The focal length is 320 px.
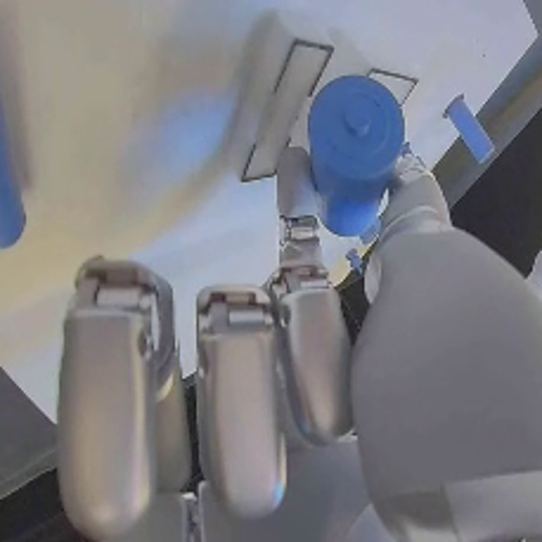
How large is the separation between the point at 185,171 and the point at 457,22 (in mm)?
154

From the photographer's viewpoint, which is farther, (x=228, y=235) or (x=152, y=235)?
(x=228, y=235)

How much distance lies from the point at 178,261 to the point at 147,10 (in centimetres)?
11.4

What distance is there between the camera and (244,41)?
0.309ft

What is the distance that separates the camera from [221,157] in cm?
13.2

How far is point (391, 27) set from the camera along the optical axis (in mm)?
117

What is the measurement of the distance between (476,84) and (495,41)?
4.0 centimetres

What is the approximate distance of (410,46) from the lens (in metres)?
0.132

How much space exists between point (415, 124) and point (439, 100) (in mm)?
23

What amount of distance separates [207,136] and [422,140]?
0.186 metres

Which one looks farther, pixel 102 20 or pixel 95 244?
pixel 95 244

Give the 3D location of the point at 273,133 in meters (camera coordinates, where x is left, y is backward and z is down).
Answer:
(0.000, -0.119, -0.042)

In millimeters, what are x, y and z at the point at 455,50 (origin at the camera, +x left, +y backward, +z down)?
(-106, -152, -109)

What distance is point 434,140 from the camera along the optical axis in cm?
24.4

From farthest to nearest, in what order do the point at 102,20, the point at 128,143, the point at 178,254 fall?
1. the point at 178,254
2. the point at 128,143
3. the point at 102,20

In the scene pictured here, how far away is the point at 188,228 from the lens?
15.7 centimetres

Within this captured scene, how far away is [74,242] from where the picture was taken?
11.7cm

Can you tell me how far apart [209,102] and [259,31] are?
26 millimetres

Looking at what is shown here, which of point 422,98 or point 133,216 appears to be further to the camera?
point 422,98

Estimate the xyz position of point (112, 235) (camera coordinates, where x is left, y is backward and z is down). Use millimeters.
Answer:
(67, -128, -11)

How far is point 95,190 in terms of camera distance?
0.106 m

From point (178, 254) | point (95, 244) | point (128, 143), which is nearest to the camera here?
point (128, 143)

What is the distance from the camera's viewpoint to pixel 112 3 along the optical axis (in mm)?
65
